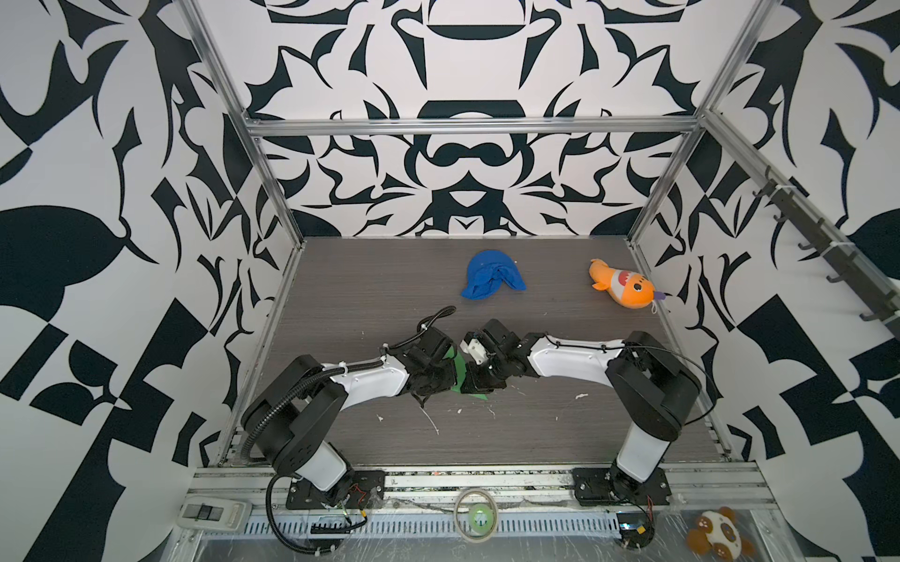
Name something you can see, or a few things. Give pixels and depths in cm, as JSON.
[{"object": "small black electronics box", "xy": [632, 525], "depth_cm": 73.4}, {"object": "blue crumpled cloth", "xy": [485, 274], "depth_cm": 106.8}, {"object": "aluminium front rail", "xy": [531, 486], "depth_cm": 76.7}, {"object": "white tape roll", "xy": [457, 502], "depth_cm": 71.8}]
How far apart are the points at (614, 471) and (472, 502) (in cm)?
29.2
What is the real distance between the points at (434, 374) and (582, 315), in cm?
50.7
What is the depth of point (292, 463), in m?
0.460
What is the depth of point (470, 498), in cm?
74.5
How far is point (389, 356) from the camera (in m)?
0.657
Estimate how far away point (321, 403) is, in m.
0.456
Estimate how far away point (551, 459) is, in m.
0.801
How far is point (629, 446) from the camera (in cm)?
60.6
